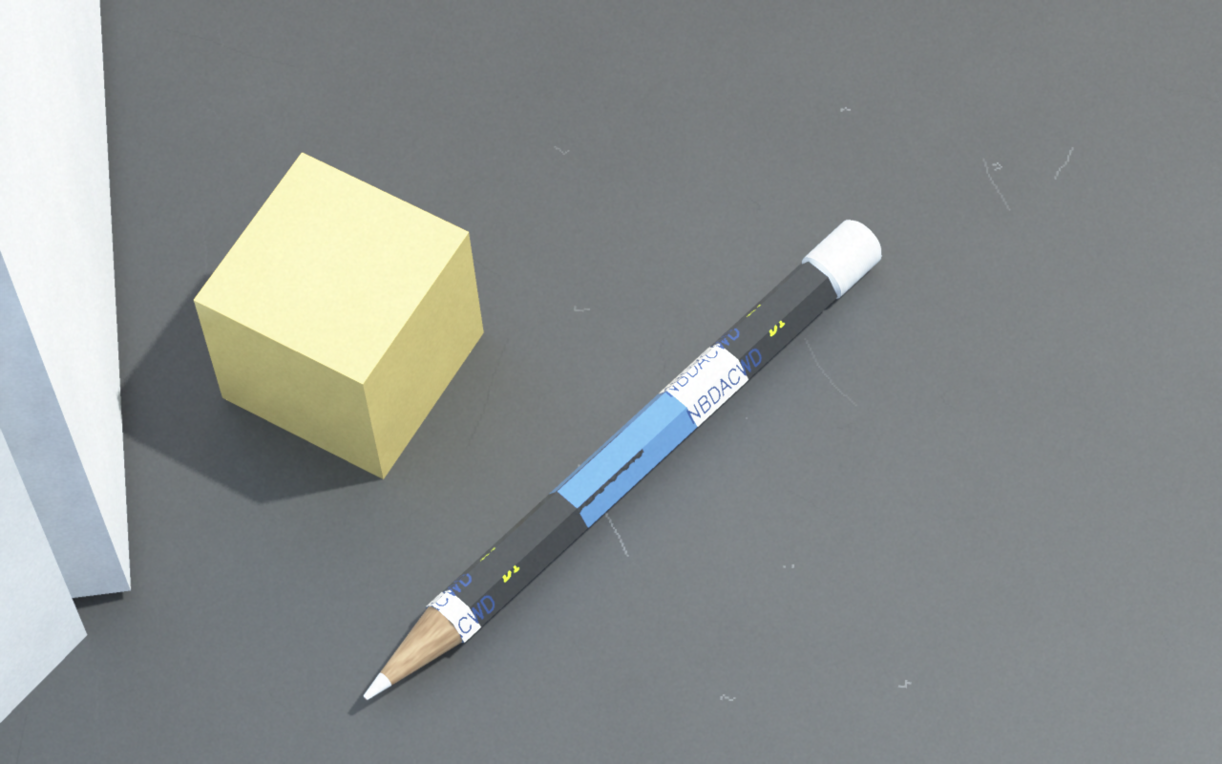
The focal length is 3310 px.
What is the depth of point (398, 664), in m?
0.623
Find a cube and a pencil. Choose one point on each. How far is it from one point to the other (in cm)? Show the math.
Cube: pixel (342, 314), depth: about 62.5 cm
Pencil: pixel (634, 450), depth: about 64.0 cm
Offset in the image plane: about 6.1 cm
Depth offset = 64.0 - 62.5 = 1.5 cm
Total distance = sqrt(offset in the image plane^2 + depth offset^2) = sqrt(6.1^2 + 1.5^2) = 6.3 cm
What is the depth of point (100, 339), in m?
0.640
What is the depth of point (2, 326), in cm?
54.9
